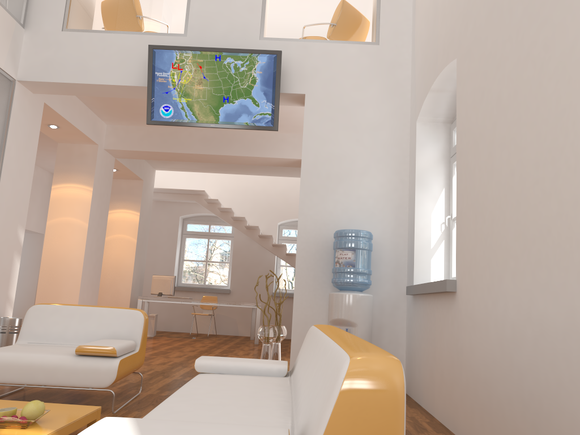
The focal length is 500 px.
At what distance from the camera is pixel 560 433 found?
6.46ft

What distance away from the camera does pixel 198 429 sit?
4.42 feet

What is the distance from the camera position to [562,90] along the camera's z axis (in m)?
2.10

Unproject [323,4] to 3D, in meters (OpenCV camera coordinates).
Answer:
(0.37, -2.36, 5.57)

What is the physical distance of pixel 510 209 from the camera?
8.45ft

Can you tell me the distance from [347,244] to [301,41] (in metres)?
2.37

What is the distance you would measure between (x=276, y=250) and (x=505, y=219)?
27.5ft

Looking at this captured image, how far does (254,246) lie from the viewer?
1155cm

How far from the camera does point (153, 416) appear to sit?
175 cm

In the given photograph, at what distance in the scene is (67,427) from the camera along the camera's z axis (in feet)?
7.74

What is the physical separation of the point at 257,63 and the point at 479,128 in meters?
2.78

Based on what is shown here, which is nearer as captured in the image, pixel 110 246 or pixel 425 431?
pixel 425 431

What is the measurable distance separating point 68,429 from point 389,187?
373cm

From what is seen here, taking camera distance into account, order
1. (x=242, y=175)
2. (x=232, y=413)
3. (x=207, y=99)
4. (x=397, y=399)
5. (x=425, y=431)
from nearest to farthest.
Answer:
1. (x=397, y=399)
2. (x=232, y=413)
3. (x=425, y=431)
4. (x=207, y=99)
5. (x=242, y=175)

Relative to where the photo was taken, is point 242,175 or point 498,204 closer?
point 498,204

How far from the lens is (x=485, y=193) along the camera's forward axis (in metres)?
2.95

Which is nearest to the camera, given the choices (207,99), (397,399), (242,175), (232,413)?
(397,399)

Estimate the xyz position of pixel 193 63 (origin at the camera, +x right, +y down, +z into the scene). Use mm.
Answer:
(-1004, -1598, 5220)

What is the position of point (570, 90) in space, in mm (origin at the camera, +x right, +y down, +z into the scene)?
(1137, -516, 2039)

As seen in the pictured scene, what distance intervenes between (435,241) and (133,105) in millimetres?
4637

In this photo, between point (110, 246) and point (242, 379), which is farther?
point (110, 246)

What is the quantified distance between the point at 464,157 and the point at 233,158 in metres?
5.11

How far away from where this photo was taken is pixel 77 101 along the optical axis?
6.93m
